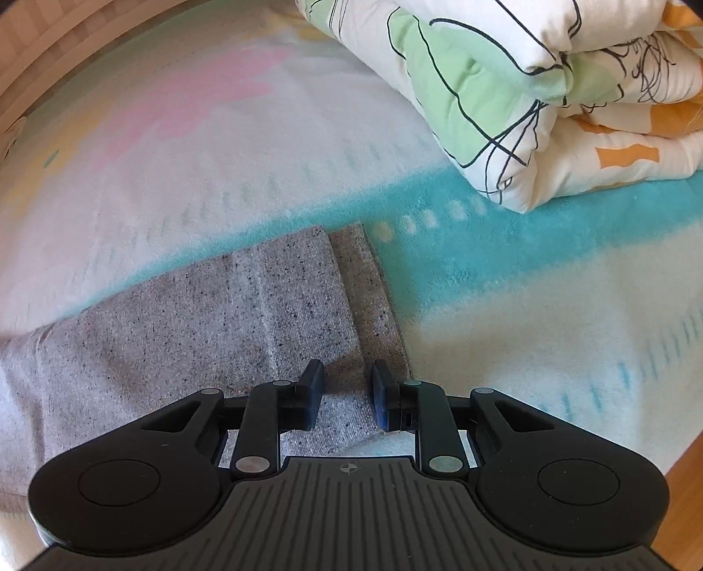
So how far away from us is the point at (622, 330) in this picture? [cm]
Approximately 16.4 centimetres.
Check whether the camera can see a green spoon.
Nope.
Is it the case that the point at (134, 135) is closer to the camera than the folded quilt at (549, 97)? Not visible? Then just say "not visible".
Nope.
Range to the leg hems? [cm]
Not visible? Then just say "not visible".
Estimated at 18.7 centimetres.
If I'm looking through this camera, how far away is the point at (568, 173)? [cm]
18.7 centimetres from the camera.
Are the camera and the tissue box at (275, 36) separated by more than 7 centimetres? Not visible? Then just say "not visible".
not visible
